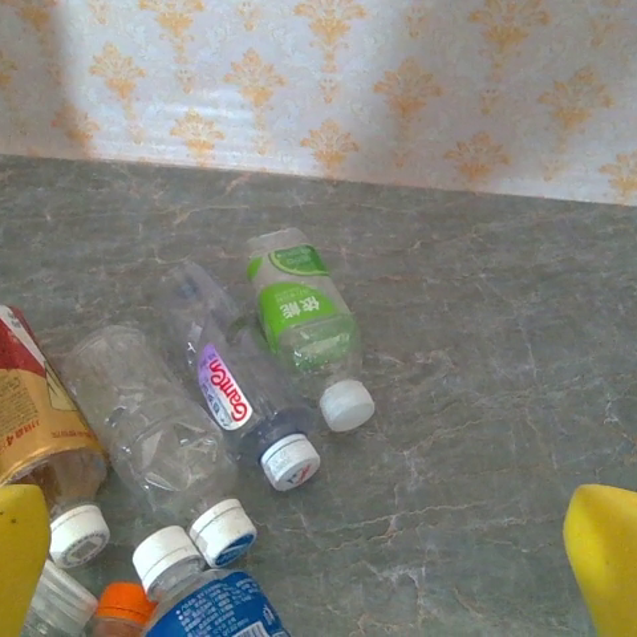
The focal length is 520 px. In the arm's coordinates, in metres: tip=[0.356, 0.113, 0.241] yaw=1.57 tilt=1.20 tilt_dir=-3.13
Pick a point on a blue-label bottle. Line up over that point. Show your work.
Blue-label bottle: at (209, 612)
Going straight down, the gripper lands: below the picture
Gap right in the picture ~ -0.051 m
Gap up in the picture ~ 0.019 m
Picture right, in the arm's axes = (cos(yaw), sin(yaw)) = (cos(1.57), sin(1.57)) = (0.001, 1.000)
Picture up, in the arm's axes = (-sin(yaw), cos(yaw)) = (-1.000, 0.001)
Move = gap right * picture right + gap up * picture up = -0.051 * (0.001, 1.000) + 0.019 * (-1.000, 0.001) = (-0.019, -0.051) m
Target = tip + move = (0.356, 0.113) + (-0.019, -0.051) = (0.337, 0.062) m
Distance to move = sqrt((-0.019)**2 + (-0.051)**2) = 0.054 m
Already lined up (within 0.02 m)? 0.054 >= 0.02, so no
